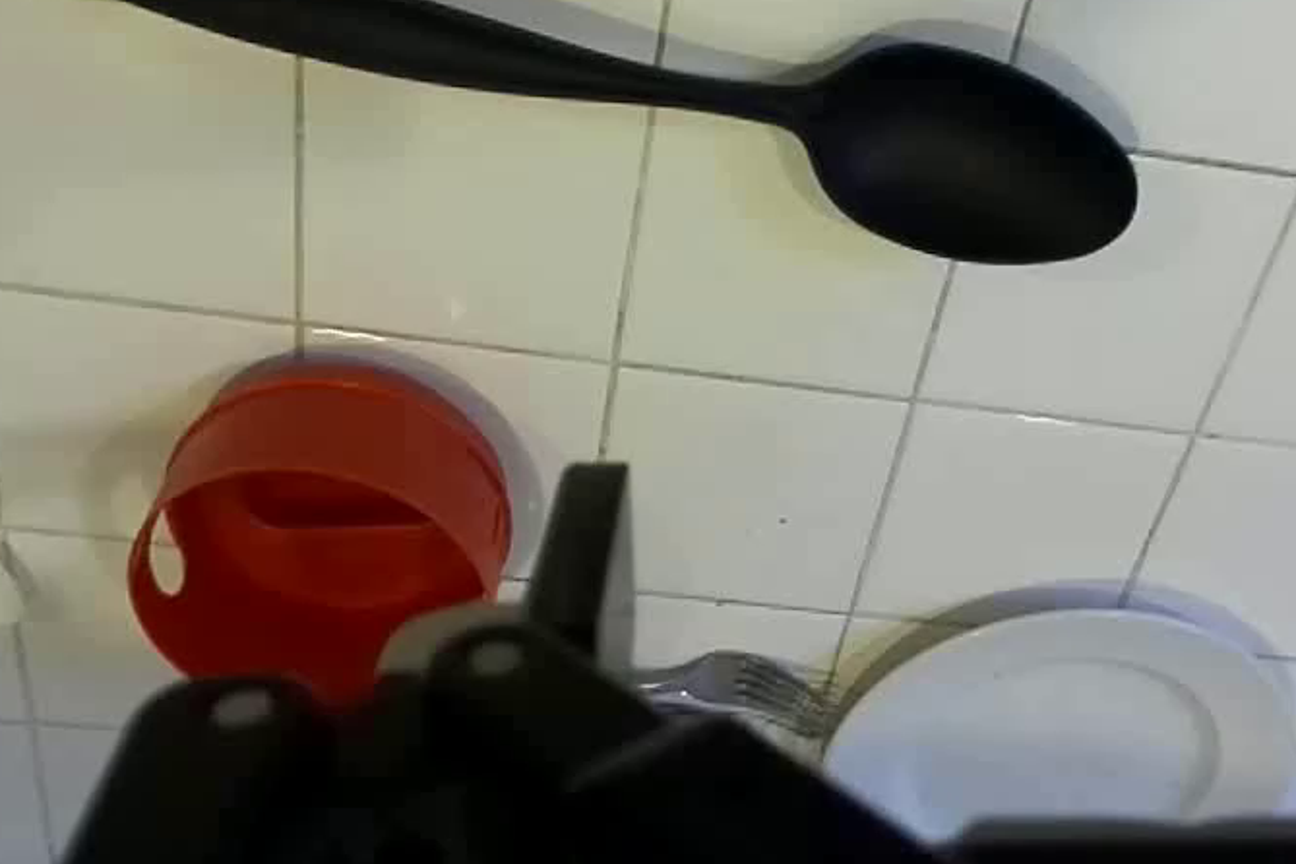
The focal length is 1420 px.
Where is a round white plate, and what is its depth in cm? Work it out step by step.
Location: (1066, 723)
Edges: (831, 739), (1289, 702)
Span in the image = √((1289 - 831)² + (739 - 702)²) = 459 px
Actual span ≈ 19.6 cm
Distance = focal length · actual span / span in the image = 1420 · 19.6 / 459 = 60.6 cm
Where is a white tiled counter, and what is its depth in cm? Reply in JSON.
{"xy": [456, 212], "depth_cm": 47.7}
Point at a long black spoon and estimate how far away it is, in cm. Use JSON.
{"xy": [512, 62], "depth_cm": 41.2}
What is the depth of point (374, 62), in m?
0.41
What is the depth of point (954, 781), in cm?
63.8
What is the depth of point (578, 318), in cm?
50.3
